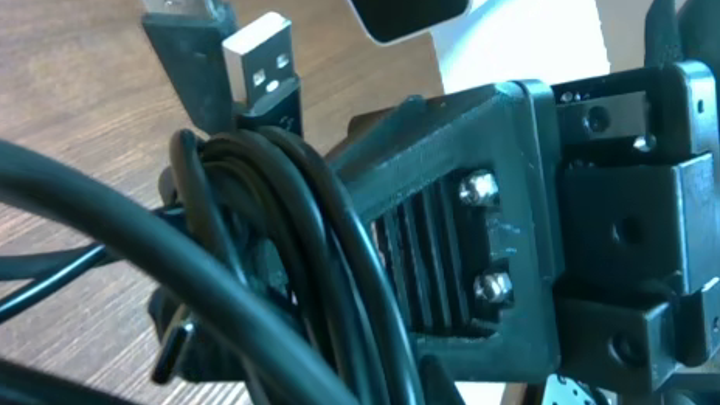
Calculate the distance from the point at column 581, row 335 to the point at column 678, row 303. In mm, please.
~21 mm

Can you tell how far the point at column 581, row 335 is from the camera? In mm, please.
~106 mm

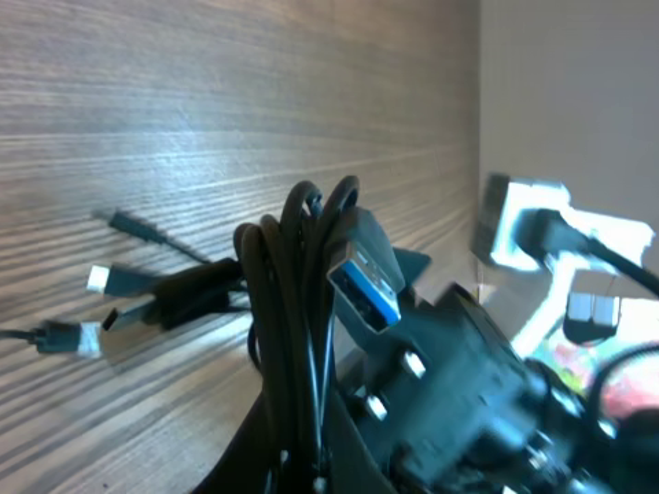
Calculate the distance from the point at column 83, row 266 to the point at column 45, row 194. In mm, please.
~43 mm

Can you tell how far the point at column 83, row 266 is from the camera? In mm, please.
~234 mm

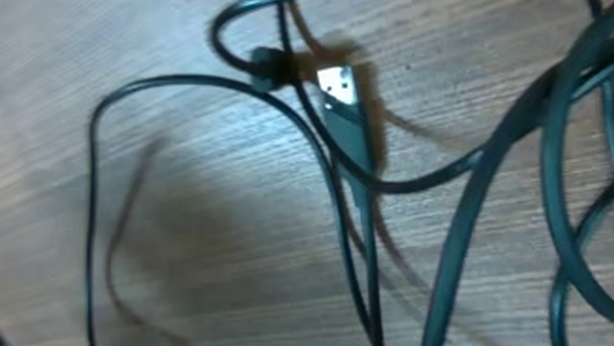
Calculate the distance from the point at column 64, row 147 to the point at column 419, row 239. In mm, please.
~188 mm

Can you tell how far the point at column 64, row 147 is from the camera? In mm, please.
~307 mm

